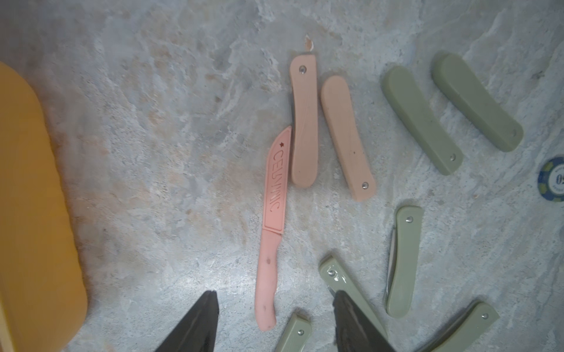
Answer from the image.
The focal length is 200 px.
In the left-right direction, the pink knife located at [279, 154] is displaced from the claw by 0.2 cm to the right.
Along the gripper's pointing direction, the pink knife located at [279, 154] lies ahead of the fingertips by 10.2 cm.
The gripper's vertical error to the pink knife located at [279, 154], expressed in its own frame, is 3.2 cm up.
